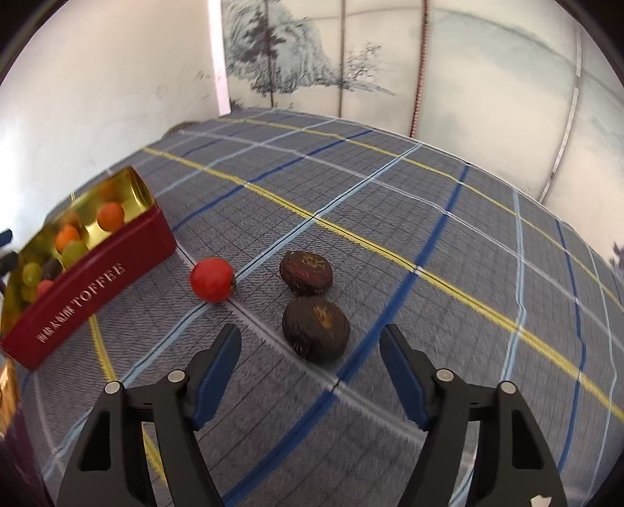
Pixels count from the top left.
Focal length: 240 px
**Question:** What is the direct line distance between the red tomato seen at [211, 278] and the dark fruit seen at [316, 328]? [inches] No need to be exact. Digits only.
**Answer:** 3

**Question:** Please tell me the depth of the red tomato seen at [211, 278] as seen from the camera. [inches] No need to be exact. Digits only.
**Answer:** 6

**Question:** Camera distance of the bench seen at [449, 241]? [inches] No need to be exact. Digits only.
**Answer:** 8

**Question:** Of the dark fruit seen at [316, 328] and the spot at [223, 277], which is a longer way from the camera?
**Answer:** spot at [223, 277]

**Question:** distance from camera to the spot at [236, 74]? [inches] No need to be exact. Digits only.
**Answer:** 48

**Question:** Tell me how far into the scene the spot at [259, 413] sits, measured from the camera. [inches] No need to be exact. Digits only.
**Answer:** 4

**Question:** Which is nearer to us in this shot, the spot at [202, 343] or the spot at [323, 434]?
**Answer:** spot at [323, 434]

